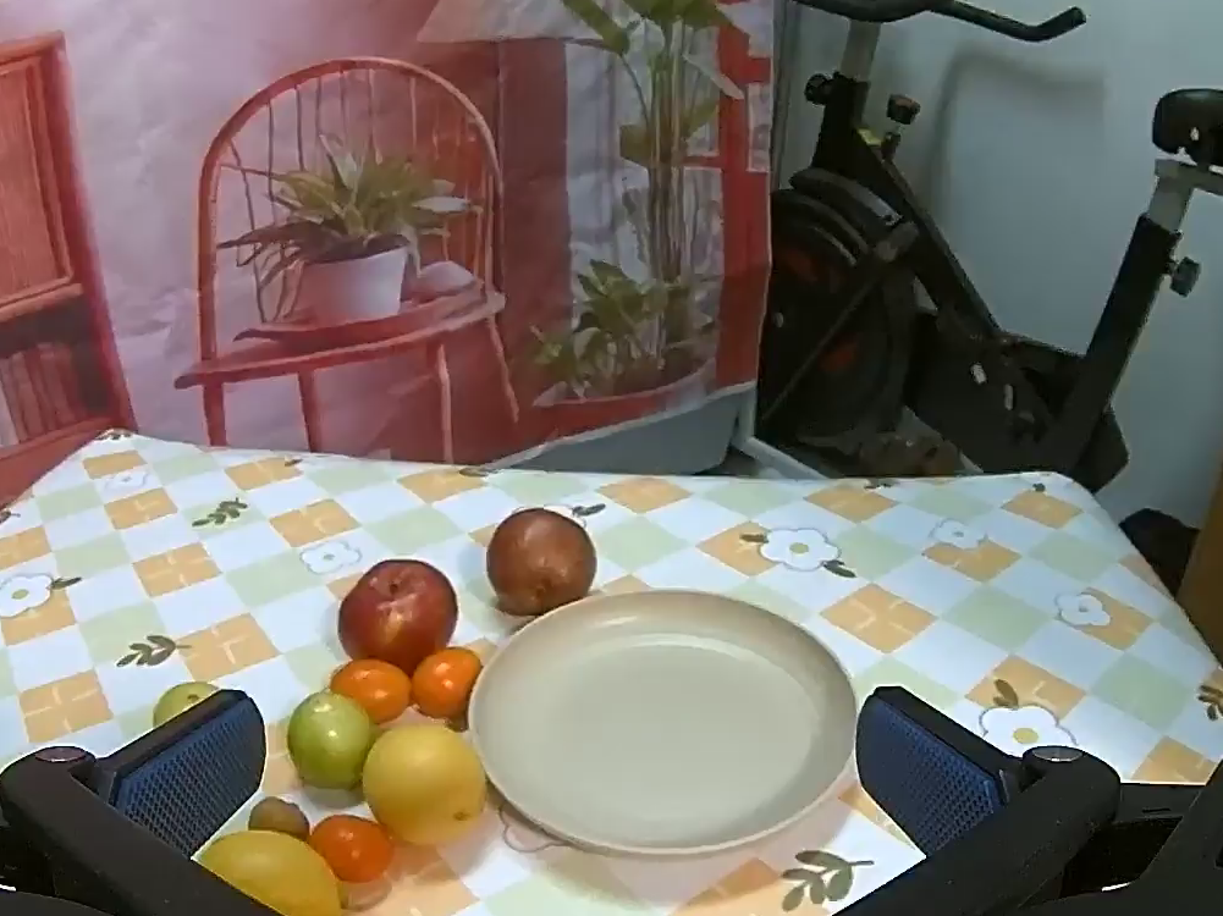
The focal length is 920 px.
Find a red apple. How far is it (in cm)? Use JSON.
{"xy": [402, 612], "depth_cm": 47.9}
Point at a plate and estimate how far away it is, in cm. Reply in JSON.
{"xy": [639, 723], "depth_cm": 46.3}
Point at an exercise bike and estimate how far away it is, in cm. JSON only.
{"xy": [891, 370], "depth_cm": 143.8}
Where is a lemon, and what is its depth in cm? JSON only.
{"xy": [422, 772], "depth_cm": 37.8}
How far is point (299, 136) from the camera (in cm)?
98.6
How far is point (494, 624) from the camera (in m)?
0.550
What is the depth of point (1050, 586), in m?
0.549
